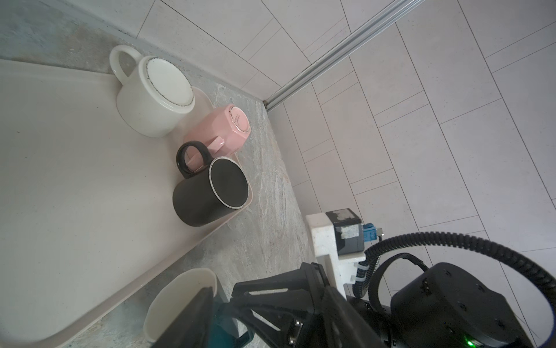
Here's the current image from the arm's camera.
The range from the camera to the spot at pixel (83, 214) is 22.0 cm.
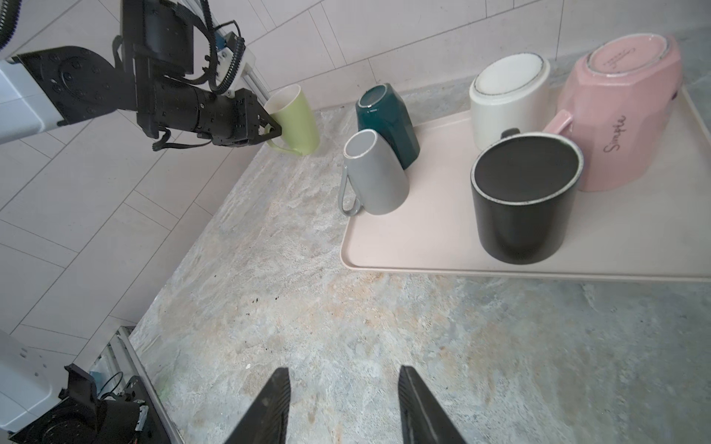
The range from the camera to the spot at pixel (588, 235) is 25.6 cm.
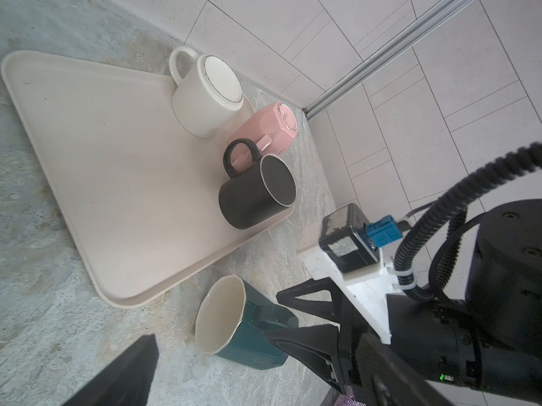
The range from the camera to the spot at pixel (149, 109) is 31.7 cm.
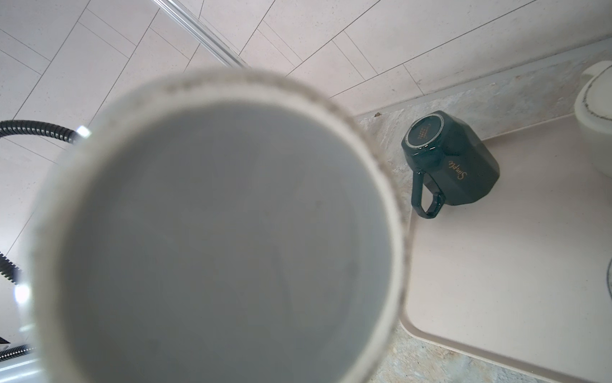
The range from the camera to the spot at pixel (503, 42) is 40.0 cm.
